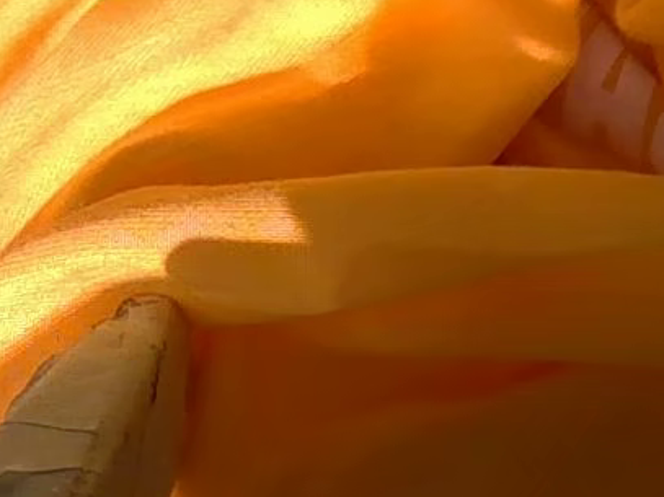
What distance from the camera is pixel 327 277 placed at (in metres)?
0.116

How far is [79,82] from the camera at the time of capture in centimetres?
14.1

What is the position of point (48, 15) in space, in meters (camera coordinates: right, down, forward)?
(-0.036, -0.030, 0.150)

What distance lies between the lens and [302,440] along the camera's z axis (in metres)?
0.120

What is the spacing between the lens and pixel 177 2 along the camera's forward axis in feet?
0.462

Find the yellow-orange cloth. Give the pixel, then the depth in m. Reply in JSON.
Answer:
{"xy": [433, 196], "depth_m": 0.113}

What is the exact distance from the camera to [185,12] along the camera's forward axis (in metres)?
0.140

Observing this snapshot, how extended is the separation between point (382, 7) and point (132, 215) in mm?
42

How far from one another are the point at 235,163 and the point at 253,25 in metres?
0.017

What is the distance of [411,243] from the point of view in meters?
0.112

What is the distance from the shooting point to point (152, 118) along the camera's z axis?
0.456 ft

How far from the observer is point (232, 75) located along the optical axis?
0.139m

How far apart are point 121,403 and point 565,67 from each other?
0.237 ft

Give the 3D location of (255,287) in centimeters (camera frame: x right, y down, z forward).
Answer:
(-0.8, 0.5, 12.2)
